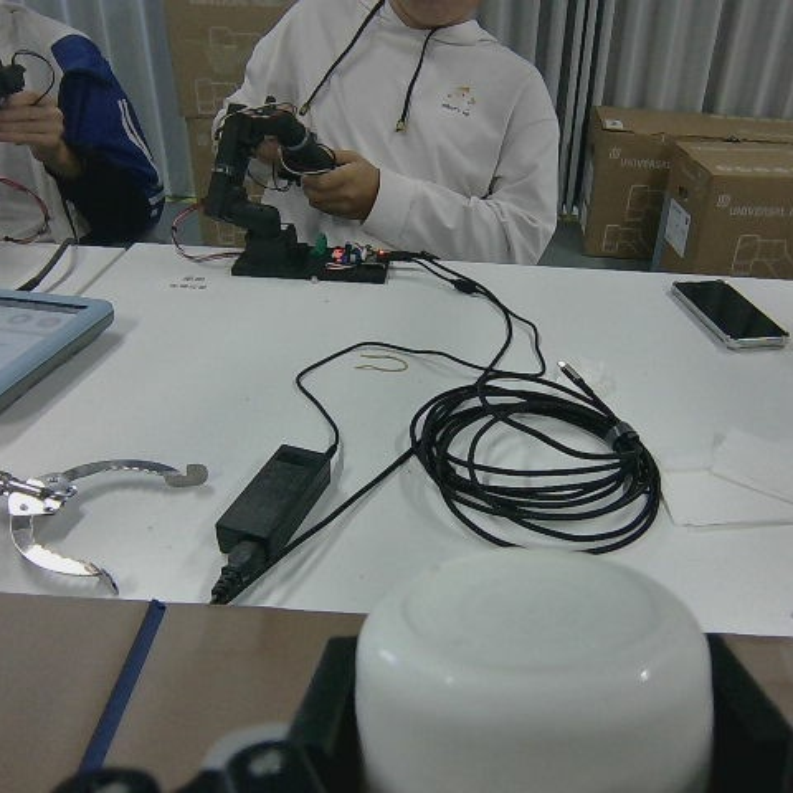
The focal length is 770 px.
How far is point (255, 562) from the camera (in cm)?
55.3
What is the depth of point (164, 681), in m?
0.399
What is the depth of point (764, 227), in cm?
239.5
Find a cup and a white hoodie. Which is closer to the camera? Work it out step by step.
Cup: at (519, 669), depth ≈ 10.8 cm
White hoodie: at (468, 190), depth ≈ 123.2 cm
Comparison: 10.8 < 123.2
Answer: cup
